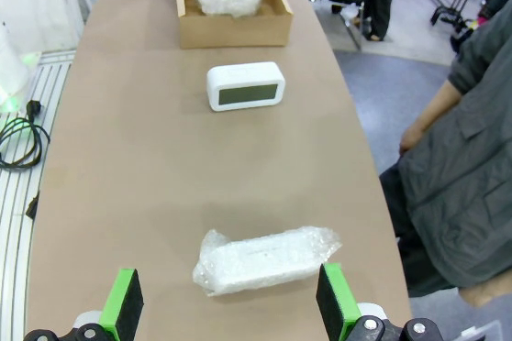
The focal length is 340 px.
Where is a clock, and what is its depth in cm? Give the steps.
Pixel: (247, 85)
Opposite edges: (207, 90), (284, 81)
Apparent size = sqrt((284 - 207)^2 + (90 - 81)^2) = 78 px
True size: about 13.8 cm
Depth = focal length * true size / apparent size = 340 * 13.8 / 78 = 60.2 cm
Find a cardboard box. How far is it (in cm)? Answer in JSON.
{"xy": [265, 28], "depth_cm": 66.7}
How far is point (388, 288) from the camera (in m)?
0.468
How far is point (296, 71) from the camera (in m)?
0.681
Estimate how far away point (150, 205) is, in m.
0.516
